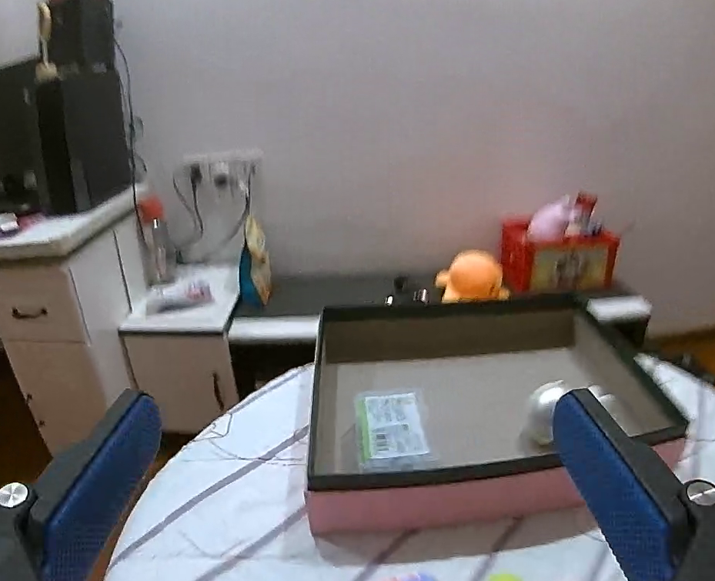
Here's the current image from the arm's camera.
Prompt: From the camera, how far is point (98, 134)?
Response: 107.2 centimeters

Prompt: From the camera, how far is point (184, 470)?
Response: 33.8 centimeters

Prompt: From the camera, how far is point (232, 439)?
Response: 37.5 centimeters

